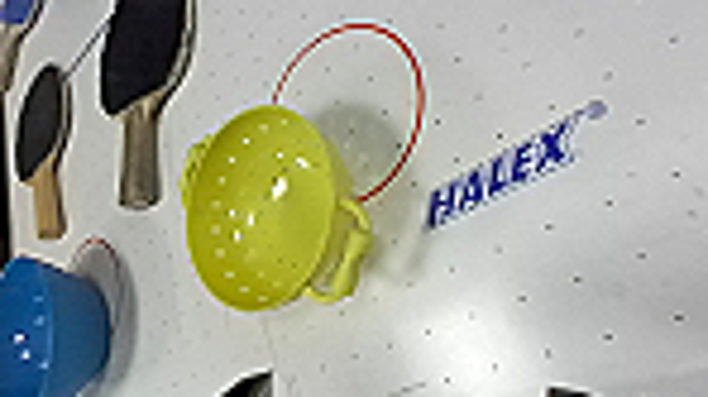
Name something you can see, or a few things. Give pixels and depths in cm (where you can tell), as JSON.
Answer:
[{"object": "blue bowl", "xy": [45, 341]}, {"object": "yellow-green bowl", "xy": [270, 208], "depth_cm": 28.9}]

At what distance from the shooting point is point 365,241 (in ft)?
0.642

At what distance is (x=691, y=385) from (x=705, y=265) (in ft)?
0.146

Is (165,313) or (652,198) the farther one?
(165,313)

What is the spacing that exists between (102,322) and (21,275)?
9.3cm

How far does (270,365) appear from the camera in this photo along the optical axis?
283 millimetres

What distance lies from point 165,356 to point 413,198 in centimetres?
25.5

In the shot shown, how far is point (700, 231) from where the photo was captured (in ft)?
0.543

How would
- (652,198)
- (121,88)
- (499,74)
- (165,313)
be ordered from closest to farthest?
(652,198) < (499,74) < (165,313) < (121,88)

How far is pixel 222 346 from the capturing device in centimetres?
31.3

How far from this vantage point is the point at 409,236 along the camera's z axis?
0.778 ft

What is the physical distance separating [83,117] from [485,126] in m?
0.478

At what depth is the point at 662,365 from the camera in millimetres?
167

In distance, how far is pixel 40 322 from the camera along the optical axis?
444mm

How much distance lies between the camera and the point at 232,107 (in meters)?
0.342

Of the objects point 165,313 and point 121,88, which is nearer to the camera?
point 165,313

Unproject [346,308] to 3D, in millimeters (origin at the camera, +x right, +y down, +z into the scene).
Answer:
(-4, 65, 255)

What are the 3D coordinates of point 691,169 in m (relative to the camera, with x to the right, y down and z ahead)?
(0.130, -0.011, 0.169)
